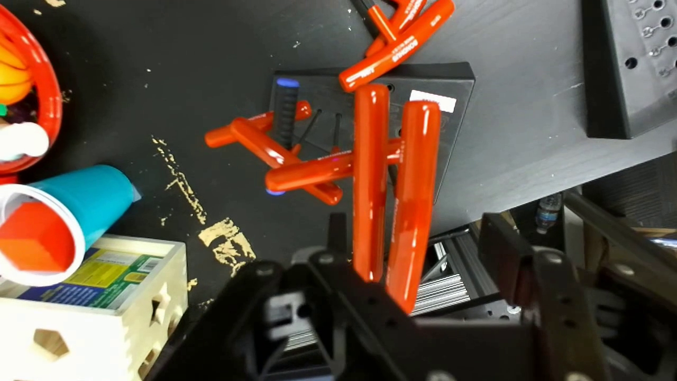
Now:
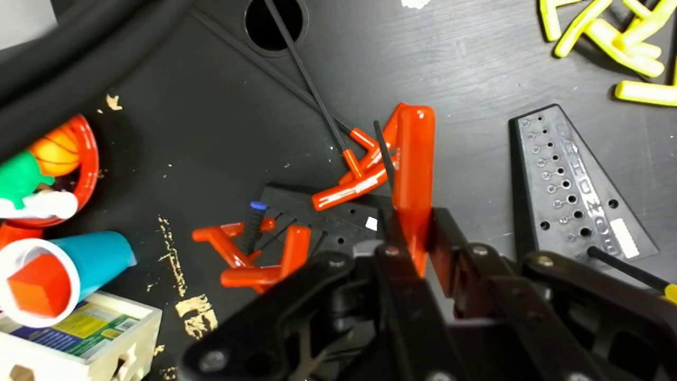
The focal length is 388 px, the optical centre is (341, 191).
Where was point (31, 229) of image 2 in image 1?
[3, 176]
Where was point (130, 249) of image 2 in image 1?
[129, 182]
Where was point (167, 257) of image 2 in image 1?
[175, 183]
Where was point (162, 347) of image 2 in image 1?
[194, 281]
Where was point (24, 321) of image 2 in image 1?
[29, 282]
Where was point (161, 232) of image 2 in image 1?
[159, 155]
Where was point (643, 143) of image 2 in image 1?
out of view
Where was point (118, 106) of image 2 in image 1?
[60, 1]
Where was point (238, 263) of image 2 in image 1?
[281, 161]
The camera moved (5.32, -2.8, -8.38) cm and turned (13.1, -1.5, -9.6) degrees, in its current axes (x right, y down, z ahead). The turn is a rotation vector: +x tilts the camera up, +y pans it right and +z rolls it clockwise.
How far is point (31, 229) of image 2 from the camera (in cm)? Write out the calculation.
In image 1: (3, 176)
Lens distortion: small
Corrected for the turn = (3, 176) rotated by (-13.1, 1.5, 9.6) degrees = (20, 210)
Shift in y = 210 - 229 = -19 px
Pixels from centre = 210 - 191 = 19 px
Depth = (focal length × move down - pixels from centre × move ahead) / shift = (388 × (-2.8) - 19 × (-8.38)) / (-19) = (-1086.4 - (-159.22)) / (-19) = -927.18 / (-19) = 48.8 cm
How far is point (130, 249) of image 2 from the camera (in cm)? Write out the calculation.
In image 1: (129, 182)
Lens distortion: small
Corrected for the turn = (129, 182) rotated by (-13.1, 1.5, 9.6) degrees = (137, 236)
Shift in y = 236 - 249 = -13 px
Pixels from centre = 236 - 191 = 45 px
Depth = (focal length × move down - pixels from centre × move ahead) / shift = (388 × (-2.8) - 45 × (-8.38)) / (-13) = (-1086.4 - (-377.1)) / (-13) = -709.3 / (-13) = 54.6 cm
